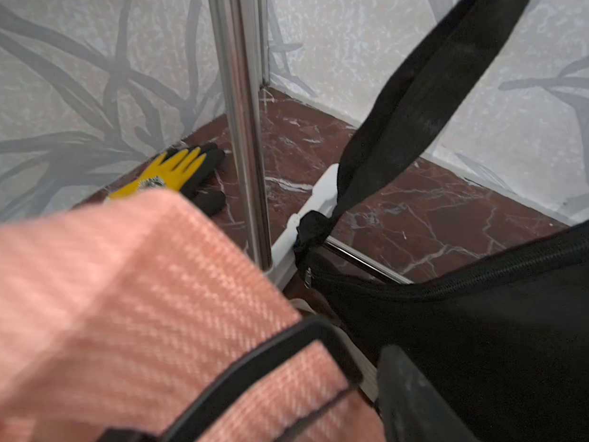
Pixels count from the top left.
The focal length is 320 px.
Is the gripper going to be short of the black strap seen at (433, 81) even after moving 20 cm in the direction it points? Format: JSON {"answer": false}
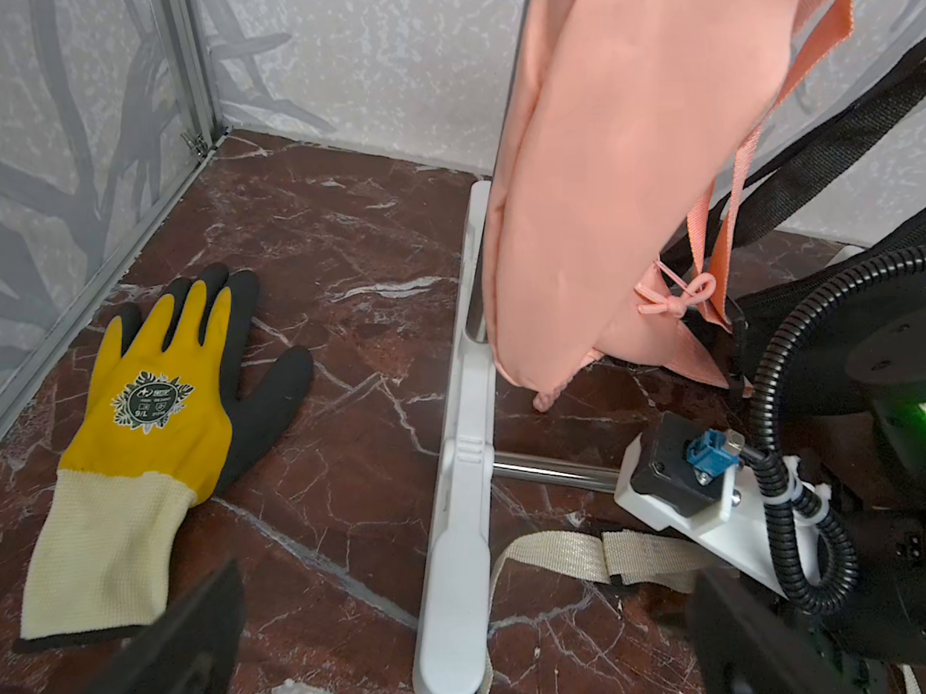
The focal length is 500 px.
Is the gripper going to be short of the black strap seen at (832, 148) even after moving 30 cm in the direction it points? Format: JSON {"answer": false}
